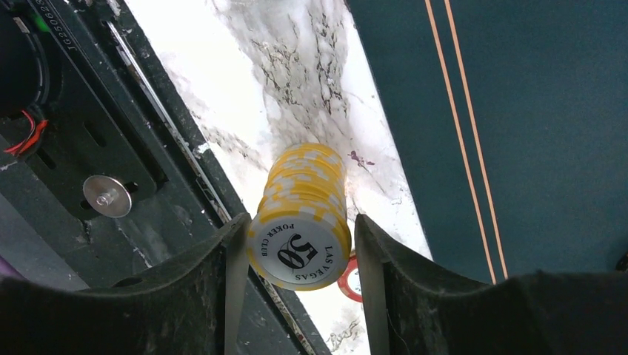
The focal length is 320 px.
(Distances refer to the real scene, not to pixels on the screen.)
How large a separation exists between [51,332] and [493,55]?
6.64 inches

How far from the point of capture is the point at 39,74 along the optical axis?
15.4 centimetres

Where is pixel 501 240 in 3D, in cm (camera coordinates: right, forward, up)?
(10.8, 18.6, -3.6)

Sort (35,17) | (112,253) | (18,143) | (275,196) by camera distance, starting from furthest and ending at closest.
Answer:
(112,253) → (18,143) → (35,17) → (275,196)

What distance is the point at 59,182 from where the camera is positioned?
0.194m

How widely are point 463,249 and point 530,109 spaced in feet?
0.285

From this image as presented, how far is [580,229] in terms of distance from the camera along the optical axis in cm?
17.6

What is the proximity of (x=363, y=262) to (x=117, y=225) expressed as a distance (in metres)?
0.178

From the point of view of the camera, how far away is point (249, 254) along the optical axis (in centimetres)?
12.5

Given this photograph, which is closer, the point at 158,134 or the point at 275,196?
the point at 275,196

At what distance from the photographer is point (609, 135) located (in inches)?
5.97

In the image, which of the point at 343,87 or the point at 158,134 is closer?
the point at 343,87

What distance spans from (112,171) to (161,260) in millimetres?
72

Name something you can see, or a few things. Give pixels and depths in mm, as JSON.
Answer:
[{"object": "white marbled desk", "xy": [296, 74], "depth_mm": 156}, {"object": "dark green felt mat", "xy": [555, 111], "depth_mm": 149}]

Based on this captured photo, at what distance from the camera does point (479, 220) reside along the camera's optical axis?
181mm

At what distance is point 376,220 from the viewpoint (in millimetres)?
190

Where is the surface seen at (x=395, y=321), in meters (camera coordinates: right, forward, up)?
(0.017, 0.069, -0.031)

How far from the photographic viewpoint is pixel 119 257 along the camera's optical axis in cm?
22.3
